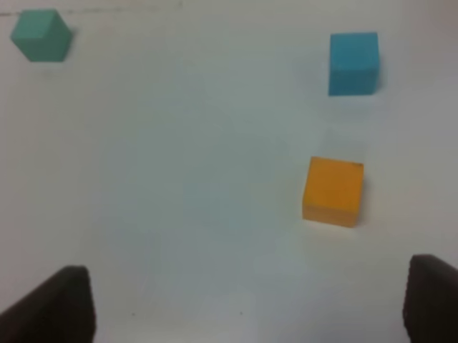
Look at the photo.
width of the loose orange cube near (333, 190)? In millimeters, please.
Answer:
The loose orange cube near (333, 190) measures 41 mm across.
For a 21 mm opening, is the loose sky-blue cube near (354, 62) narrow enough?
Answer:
no
